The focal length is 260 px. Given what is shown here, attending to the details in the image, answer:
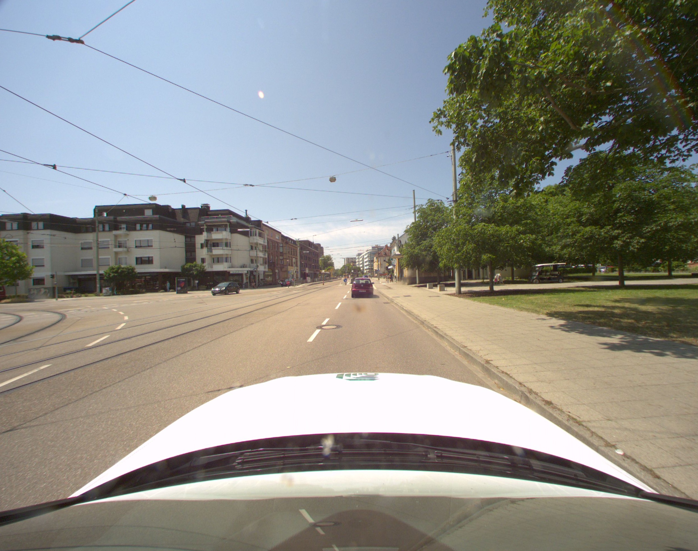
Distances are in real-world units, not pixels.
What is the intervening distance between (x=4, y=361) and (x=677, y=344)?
13.0 meters

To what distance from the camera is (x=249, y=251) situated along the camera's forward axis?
5313 centimetres

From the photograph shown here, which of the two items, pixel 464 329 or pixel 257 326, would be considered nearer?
pixel 464 329

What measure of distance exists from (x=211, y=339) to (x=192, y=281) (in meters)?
48.8

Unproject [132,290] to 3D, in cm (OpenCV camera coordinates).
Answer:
(-3378, 243, 3976)

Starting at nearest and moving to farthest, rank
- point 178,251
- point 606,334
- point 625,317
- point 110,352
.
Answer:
1. point 606,334
2. point 110,352
3. point 625,317
4. point 178,251

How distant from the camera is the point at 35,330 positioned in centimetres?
980

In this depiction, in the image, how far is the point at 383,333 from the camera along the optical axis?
6.97 metres

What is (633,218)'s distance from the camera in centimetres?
1534

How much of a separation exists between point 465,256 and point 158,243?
47060 millimetres

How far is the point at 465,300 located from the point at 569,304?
436 centimetres

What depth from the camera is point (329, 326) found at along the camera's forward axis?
8.13 m

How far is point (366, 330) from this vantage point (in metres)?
7.39

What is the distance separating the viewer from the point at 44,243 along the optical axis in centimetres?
3943

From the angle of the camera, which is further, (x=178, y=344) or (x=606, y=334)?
(x=178, y=344)

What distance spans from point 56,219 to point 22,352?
51.6 metres

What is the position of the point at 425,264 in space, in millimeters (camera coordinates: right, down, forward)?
(7525, -1032, 27583)

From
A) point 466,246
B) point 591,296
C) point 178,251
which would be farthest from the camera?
point 178,251

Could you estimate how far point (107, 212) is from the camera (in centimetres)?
4574

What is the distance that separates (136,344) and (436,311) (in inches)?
371

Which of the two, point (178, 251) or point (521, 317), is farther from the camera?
point (178, 251)

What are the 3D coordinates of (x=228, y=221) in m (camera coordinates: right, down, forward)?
(-22.85, -9.40, 47.54)

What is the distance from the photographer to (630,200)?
1493cm
